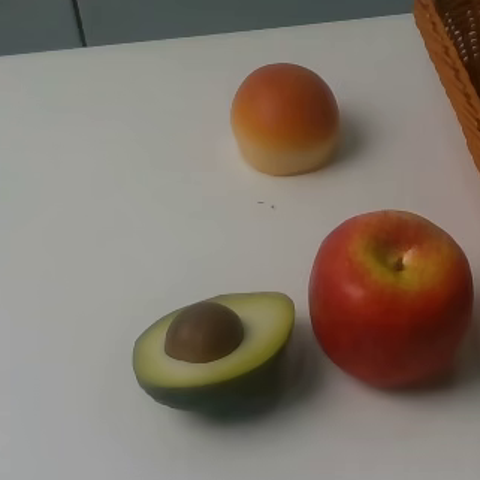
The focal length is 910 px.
Estimate depth: the small round bun. (in cm) Leave out the unit.
54.4
Would you mind estimating how wide the small round bun is (cm)? Leave out the unit.
6.5
Could a parallel gripper set to 9cm close around the halved avocado? (Y/N)
Y
How wide must the gripper open to fit around the red apple (cm)? Leave out the unit.
7.9
Work out how far the red apple is from the camera's viewpoint. (in cm) Leave out the unit.
42.3
